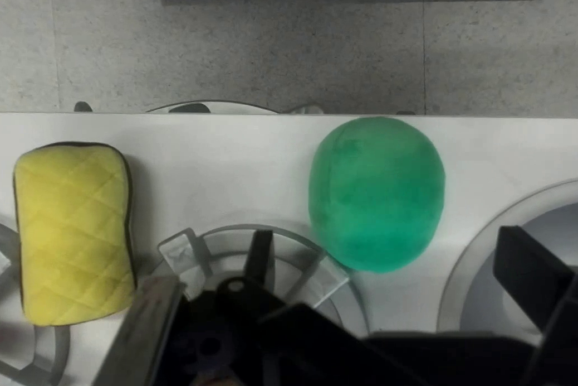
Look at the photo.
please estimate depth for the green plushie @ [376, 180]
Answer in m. 0.199 m.
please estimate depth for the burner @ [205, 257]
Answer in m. 0.223 m.
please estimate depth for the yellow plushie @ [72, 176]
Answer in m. 0.203 m.
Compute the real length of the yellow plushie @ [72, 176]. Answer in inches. 3.6 in.
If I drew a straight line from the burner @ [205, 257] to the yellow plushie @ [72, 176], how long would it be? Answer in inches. 3.0 in.
